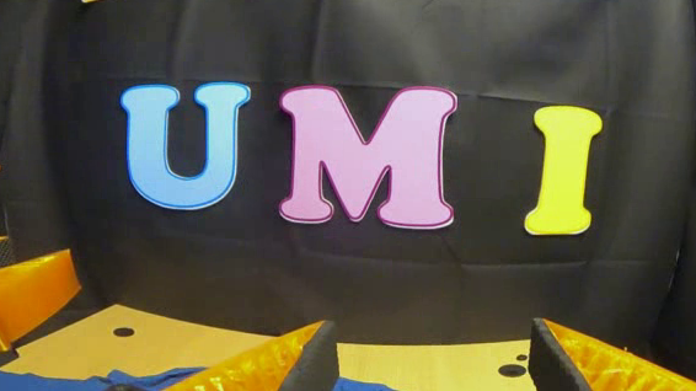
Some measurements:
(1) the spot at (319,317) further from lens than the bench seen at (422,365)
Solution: yes
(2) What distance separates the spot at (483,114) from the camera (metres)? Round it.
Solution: Around 0.76 metres.
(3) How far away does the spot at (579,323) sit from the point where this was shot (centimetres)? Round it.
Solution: About 79 centimetres.
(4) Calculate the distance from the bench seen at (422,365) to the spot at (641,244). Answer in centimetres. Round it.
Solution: roughly 60 centimetres
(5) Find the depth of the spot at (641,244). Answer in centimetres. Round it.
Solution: The camera is 74 centimetres from the spot at (641,244).
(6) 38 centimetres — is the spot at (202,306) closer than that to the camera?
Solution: no
